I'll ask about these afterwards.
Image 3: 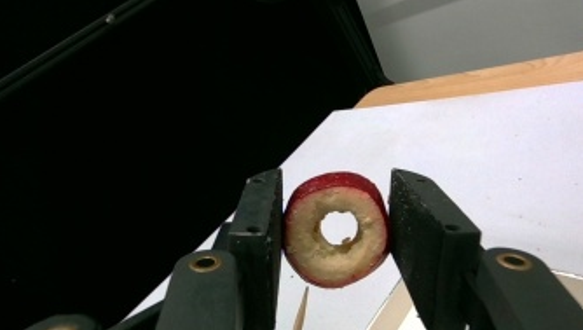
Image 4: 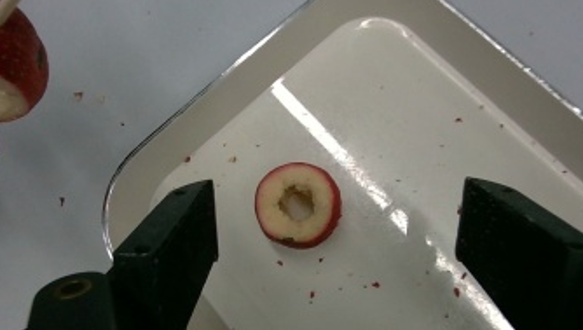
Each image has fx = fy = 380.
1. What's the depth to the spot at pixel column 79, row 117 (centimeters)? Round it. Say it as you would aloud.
seventeen centimetres
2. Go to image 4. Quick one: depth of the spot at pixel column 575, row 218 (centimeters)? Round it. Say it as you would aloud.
thirteen centimetres
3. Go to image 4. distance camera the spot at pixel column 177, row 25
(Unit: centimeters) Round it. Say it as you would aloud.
seventeen centimetres
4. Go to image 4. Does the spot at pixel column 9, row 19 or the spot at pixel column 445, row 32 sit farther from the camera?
the spot at pixel column 445, row 32
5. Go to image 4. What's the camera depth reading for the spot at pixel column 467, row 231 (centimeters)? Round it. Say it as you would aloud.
nine centimetres
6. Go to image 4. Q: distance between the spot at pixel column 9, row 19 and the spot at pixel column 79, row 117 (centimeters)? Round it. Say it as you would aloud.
nine centimetres
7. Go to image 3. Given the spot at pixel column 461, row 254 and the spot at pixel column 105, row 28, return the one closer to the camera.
the spot at pixel column 461, row 254
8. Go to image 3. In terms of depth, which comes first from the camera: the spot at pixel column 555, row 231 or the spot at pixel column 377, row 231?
the spot at pixel column 377, row 231
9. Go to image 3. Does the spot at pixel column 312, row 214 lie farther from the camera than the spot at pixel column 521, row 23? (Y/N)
N
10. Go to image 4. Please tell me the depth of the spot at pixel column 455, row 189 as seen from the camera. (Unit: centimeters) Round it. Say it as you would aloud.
fourteen centimetres
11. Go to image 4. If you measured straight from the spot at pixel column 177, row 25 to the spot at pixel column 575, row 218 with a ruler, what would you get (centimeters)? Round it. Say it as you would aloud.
eighteen centimetres
